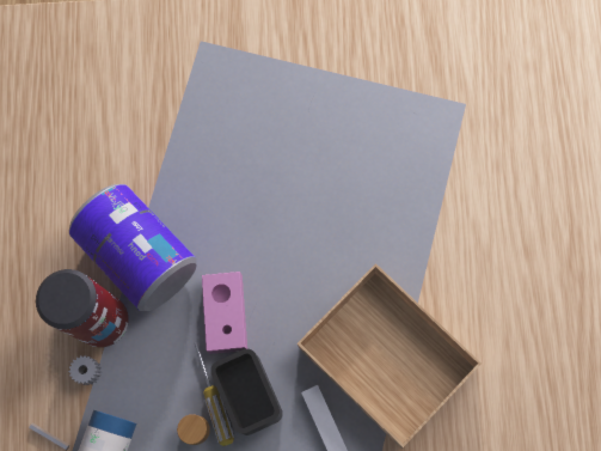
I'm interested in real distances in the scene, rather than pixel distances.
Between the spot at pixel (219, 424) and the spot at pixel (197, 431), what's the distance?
2.2 cm.
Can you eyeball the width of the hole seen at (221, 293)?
1.9 cm.
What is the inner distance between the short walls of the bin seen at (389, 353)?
13.5 cm.
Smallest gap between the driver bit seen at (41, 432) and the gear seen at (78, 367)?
5.5 cm.
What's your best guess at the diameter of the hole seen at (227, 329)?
0.9 cm.
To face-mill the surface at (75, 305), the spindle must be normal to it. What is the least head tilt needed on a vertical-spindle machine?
0°.
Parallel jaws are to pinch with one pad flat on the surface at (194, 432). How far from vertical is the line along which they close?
0°.
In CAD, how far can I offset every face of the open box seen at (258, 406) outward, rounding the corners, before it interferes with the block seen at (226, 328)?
0.4 cm.
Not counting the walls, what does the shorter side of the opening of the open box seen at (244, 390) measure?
3.7 cm.
